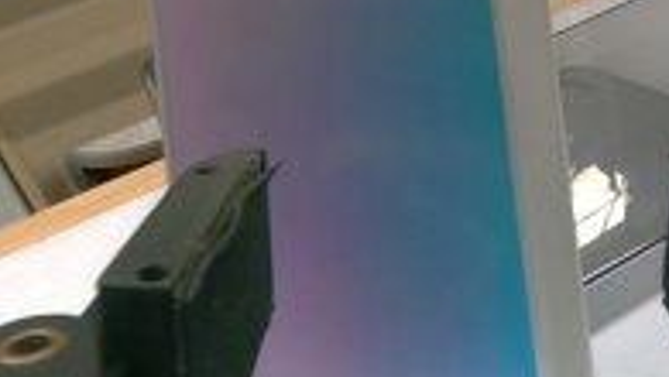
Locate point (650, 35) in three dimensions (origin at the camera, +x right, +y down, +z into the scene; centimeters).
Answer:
(10.3, -5.0, 23.4)

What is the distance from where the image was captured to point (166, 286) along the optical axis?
0.238 ft

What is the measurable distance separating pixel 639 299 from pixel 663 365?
3.1 cm

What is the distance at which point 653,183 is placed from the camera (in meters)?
0.259

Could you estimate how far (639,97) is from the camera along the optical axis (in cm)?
24.2

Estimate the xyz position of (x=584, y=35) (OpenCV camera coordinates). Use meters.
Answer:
(0.078, -0.048, 0.224)

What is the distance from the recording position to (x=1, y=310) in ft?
1.261

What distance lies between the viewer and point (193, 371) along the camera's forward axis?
0.075m

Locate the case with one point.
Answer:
(389, 173)

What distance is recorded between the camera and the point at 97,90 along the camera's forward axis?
1457 millimetres

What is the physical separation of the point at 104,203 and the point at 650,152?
1.203 feet

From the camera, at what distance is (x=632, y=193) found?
0.257 metres

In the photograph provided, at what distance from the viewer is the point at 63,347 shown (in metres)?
0.072

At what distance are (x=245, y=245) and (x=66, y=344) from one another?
26 millimetres
